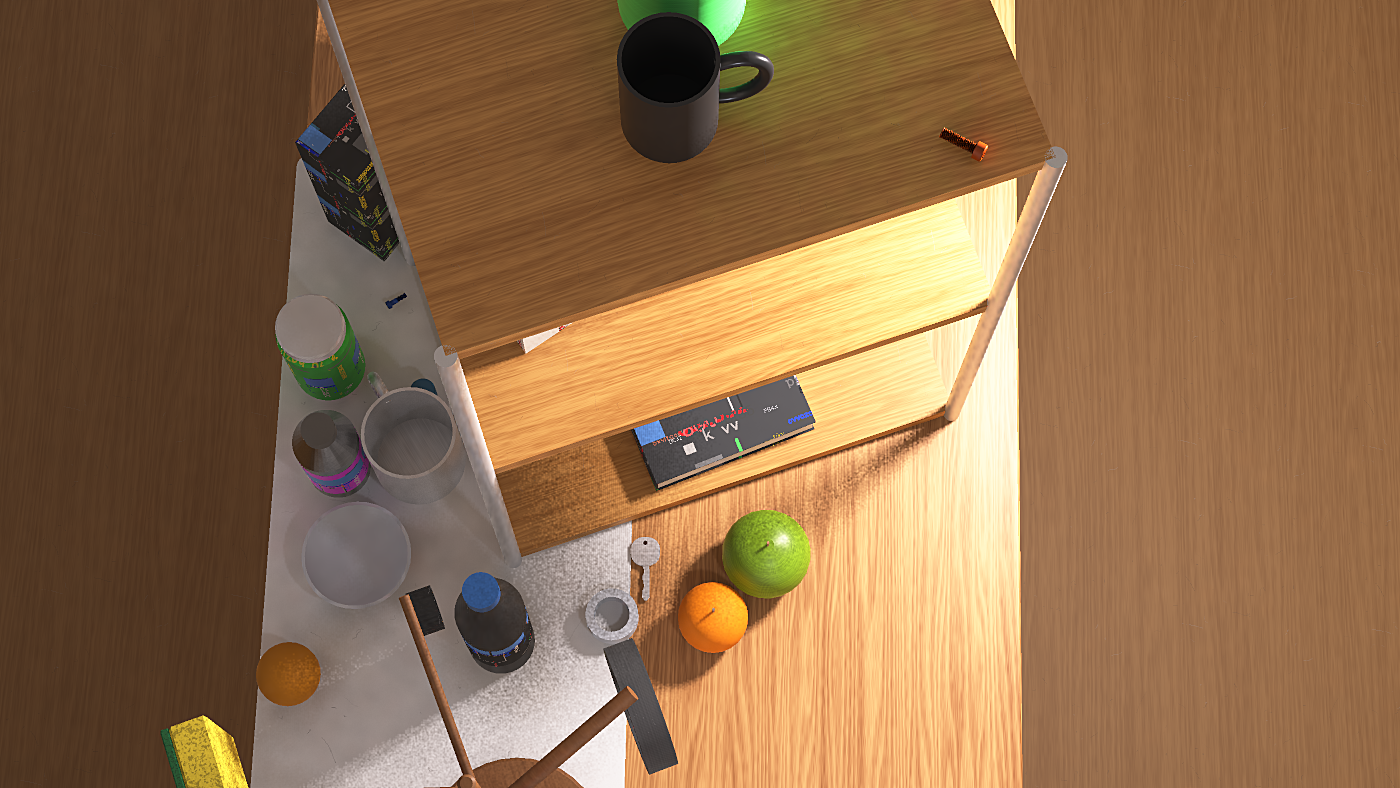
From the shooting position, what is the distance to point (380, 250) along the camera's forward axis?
7.108 feet

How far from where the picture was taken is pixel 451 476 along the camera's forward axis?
6.880 feet

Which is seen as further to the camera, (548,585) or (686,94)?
(548,585)

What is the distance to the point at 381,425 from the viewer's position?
211.1 cm

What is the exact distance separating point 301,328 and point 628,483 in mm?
329

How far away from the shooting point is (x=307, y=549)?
82.48 inches

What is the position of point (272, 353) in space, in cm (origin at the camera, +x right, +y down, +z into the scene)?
(-56.9, -5.4, 307.2)

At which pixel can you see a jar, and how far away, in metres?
[319,346], 2.037 metres

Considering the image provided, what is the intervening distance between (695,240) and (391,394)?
0.601m

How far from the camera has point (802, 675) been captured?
6.857 ft

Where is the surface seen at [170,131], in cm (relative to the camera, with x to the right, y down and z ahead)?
(-72.5, -35.9, 316.0)

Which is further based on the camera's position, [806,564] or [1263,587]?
[1263,587]

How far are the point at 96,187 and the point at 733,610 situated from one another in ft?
4.779

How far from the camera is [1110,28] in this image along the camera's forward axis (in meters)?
3.213

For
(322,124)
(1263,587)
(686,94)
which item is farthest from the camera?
(1263,587)

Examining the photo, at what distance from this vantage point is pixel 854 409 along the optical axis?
2.142 meters

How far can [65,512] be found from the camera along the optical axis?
3009 mm

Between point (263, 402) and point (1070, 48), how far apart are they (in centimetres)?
120.6
